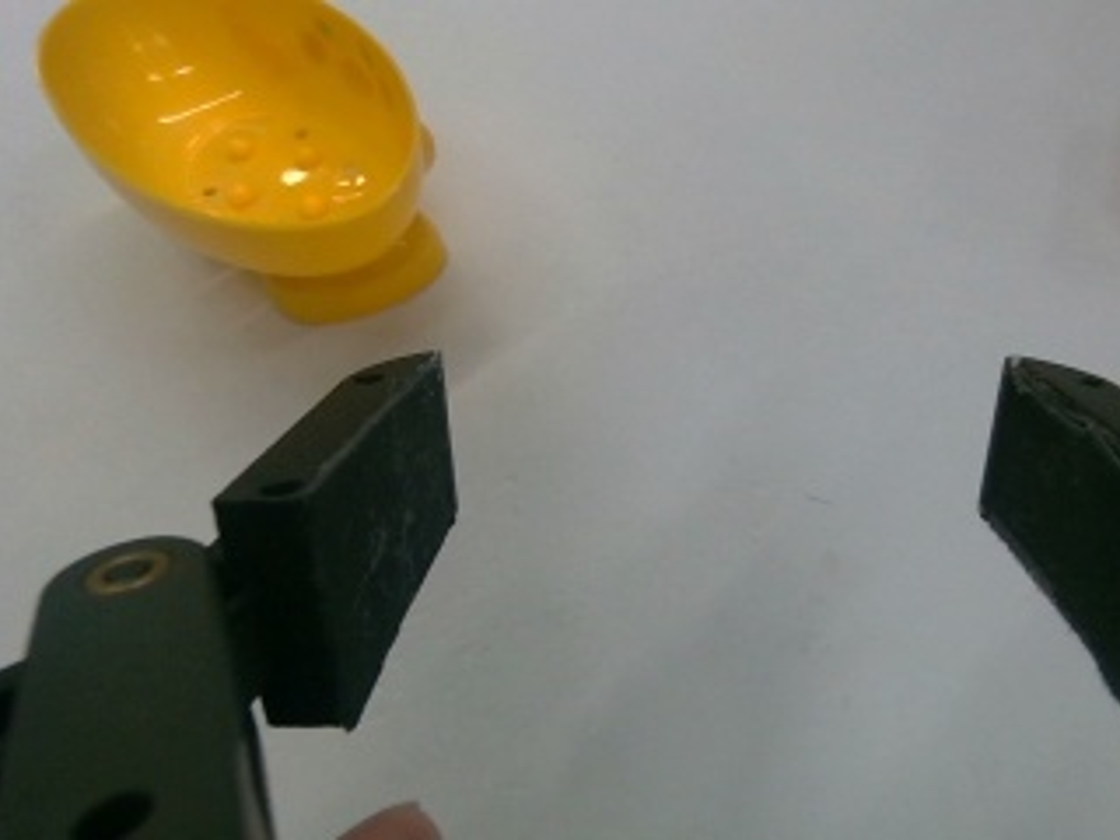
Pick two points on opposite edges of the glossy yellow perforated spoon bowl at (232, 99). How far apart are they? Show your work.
Physical span ≈ 8.3 cm
Edge pixels: (96, 161), (428, 161)
Apparent span = 428 - 96 = 332 px
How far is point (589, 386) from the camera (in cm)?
20.7
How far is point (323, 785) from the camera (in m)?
0.153
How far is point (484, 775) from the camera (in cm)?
15.5
